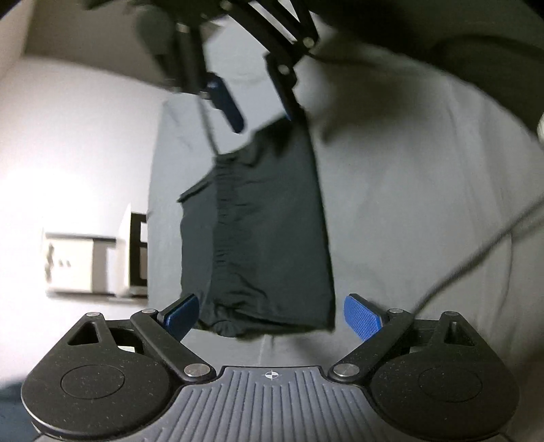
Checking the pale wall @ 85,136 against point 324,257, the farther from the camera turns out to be the pale wall @ 85,136.
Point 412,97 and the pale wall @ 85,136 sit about 2.04 m from each other.
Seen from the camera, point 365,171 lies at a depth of 0.19 m.
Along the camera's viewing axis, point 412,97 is 0.16 m out.
